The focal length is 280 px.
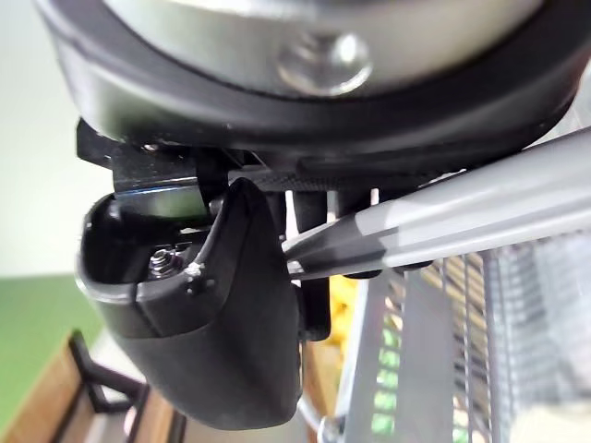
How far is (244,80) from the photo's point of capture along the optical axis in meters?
0.046

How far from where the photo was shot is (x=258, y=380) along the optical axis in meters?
0.068

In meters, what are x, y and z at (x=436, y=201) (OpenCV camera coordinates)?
(0.033, -0.006, 0.067)

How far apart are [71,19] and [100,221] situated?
0.037m

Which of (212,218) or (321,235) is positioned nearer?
(212,218)

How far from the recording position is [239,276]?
5.8 centimetres

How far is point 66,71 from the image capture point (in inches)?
1.86

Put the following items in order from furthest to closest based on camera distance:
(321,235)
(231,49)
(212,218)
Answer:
(321,235)
(212,218)
(231,49)

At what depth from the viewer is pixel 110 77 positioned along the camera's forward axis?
0.044 metres

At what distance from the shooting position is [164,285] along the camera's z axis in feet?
0.158

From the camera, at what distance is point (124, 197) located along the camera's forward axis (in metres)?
0.060

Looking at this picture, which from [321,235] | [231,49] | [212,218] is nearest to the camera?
[231,49]

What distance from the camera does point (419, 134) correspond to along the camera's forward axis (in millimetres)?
51

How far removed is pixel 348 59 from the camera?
43mm

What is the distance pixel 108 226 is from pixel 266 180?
4.0cm

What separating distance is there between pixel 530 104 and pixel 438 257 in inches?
1.52

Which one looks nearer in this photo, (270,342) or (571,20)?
(571,20)

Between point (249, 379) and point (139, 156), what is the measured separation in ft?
0.186

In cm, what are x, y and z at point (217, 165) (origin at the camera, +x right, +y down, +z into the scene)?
(-1.9, -1.4, 6.4)

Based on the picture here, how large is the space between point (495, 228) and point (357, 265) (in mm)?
37

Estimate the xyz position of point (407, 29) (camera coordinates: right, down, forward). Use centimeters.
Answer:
(1.5, -2.9, 4.0)

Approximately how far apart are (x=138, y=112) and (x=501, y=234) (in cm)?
7.8
